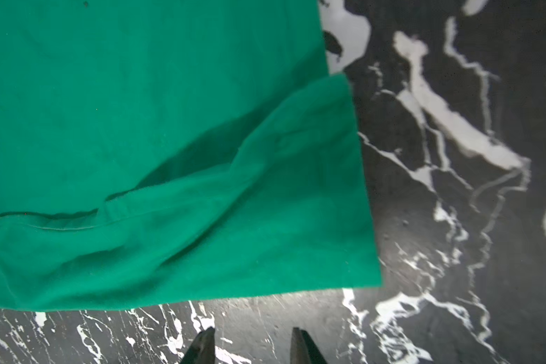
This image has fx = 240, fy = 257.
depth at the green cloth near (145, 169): 16.6 centimetres
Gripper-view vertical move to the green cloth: Up
